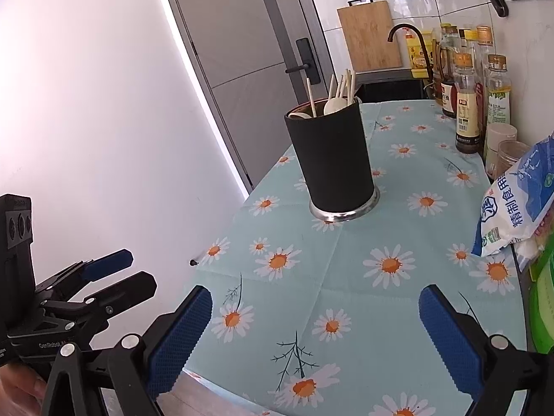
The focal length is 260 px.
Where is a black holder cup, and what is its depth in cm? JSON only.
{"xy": [329, 144], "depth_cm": 32.6}
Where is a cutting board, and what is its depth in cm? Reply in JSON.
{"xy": [366, 24], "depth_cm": 98.5}
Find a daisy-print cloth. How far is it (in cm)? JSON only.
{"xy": [315, 333], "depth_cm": 26.1}
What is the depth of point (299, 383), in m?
0.218
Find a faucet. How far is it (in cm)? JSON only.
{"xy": [396, 26], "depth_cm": 81.8}
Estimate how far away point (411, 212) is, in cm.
36.5
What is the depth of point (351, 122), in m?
0.320
